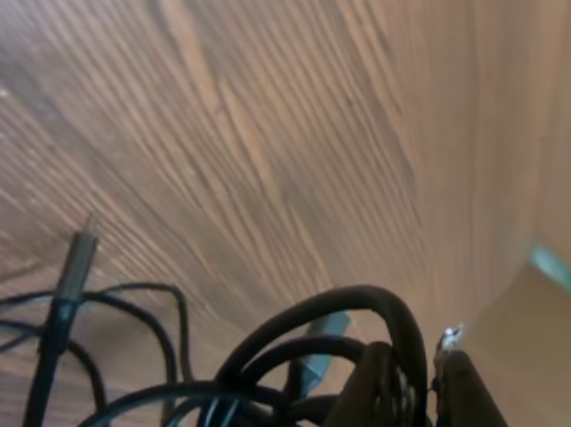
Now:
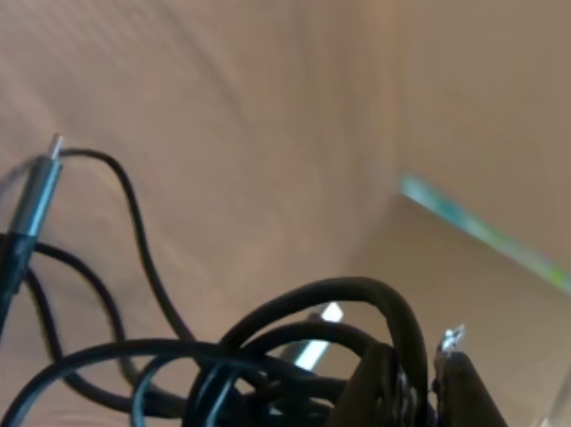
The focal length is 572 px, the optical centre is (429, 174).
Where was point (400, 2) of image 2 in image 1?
[557, 86]
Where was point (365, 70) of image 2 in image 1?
[518, 148]
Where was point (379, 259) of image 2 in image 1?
[504, 327]
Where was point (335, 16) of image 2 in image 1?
[502, 101]
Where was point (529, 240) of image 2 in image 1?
out of view
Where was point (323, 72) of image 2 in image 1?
[484, 150]
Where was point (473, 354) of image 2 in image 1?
out of view
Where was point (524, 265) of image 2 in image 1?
out of view
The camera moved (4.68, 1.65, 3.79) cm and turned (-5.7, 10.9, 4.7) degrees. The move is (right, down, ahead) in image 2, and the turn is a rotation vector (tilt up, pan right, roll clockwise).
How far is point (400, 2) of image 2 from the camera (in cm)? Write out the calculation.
Match in image 1: (557, 86)
Lens distortion: small
Corrected for the turn = (557, 86) rotated by (5.7, -10.9, -4.7) degrees = (438, 23)
Disparity in x = 438 - 400 = 38 px
Pixels from centre = 438 - 429 = 9 px
Depth = (focal length * move right - pixels from centre * move ahead) / disparity = (572 * 4.68 - 9 * 3.79) / 38 = (2676.96 - 34.11) / 38 = 2642.85 / 38 = 69.5 cm
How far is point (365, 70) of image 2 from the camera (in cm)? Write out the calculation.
Match in image 1: (518, 148)
Lens distortion: small
Corrected for the turn = (518, 148) rotated by (5.7, -10.9, -4.7) degrees = (404, 88)
Disparity in x = 404 - 365 = 39 px
Pixels from centre = 404 - 429 = -25 px
Depth = (focal length * move right - pixels from centre * move ahead) / disparity = (572 * 4.68 - (-25) * 3.79) / 39 = (2676.96 - (-94.75)) / 39 = 2771.71 / 39 = 71.1 cm
